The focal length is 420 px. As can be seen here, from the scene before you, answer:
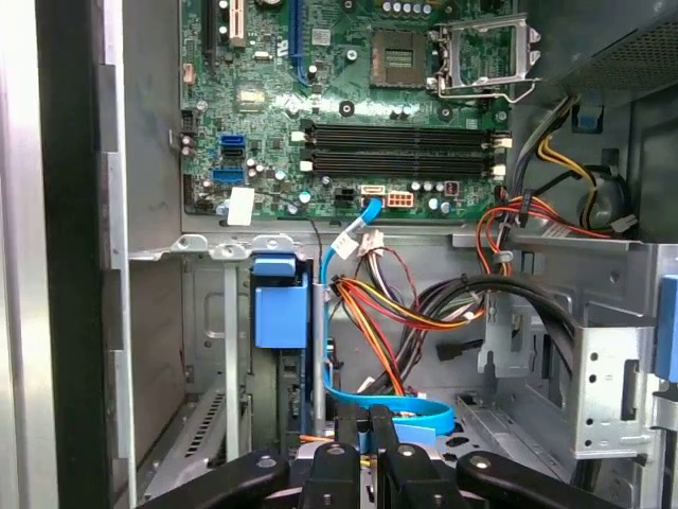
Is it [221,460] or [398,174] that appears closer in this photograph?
[221,460]

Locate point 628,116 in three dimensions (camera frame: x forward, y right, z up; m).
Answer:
(0.336, 0.235, 0.117)

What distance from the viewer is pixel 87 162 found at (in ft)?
0.496

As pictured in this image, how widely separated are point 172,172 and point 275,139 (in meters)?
0.077

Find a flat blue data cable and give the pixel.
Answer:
(424, 409)

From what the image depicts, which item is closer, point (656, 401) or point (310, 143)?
point (656, 401)

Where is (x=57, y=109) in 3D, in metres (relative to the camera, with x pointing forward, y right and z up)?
(0.149, -0.101, 0.054)

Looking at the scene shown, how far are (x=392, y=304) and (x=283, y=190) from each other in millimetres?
118

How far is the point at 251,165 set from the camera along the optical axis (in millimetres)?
302

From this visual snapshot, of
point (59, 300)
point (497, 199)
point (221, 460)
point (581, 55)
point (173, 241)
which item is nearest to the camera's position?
point (59, 300)

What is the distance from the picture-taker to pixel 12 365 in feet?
1.065

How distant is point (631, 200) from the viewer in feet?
1.096

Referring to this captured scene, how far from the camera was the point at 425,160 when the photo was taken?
1.024ft

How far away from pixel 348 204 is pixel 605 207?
21.3cm

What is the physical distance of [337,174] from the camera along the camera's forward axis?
31.0cm

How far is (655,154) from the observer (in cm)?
31.2

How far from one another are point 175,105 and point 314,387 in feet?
0.723

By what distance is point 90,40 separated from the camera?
148mm
